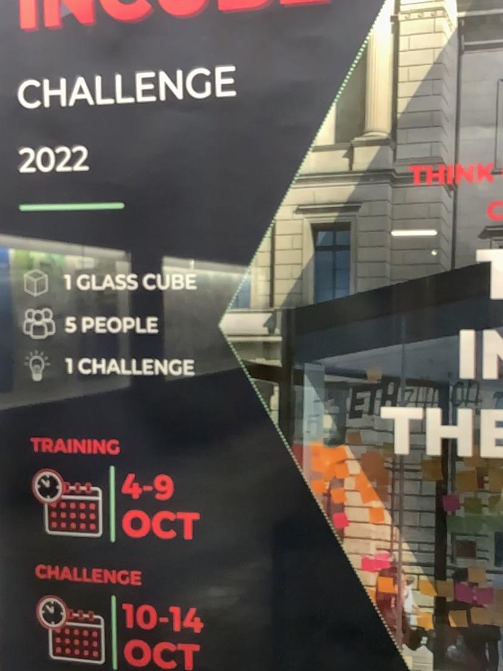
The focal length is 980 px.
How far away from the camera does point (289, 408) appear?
107 cm

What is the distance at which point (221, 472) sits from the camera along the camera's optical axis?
3.60 ft

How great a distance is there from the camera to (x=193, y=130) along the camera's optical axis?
109 centimetres

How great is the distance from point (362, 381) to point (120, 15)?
483mm

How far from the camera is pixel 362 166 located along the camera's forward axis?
1.02m

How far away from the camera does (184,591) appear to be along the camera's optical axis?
112 cm

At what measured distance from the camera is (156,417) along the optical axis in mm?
1119

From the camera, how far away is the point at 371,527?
3.41ft

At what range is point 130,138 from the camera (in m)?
1.12

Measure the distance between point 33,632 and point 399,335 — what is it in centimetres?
57

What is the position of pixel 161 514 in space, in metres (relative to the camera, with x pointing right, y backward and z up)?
(-0.10, -1.12, -0.20)

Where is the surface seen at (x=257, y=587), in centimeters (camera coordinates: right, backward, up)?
(1, -109, -28)

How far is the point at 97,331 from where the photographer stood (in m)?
1.14

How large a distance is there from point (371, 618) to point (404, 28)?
62 centimetres

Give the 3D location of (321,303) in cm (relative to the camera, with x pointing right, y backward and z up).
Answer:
(7, -105, 3)
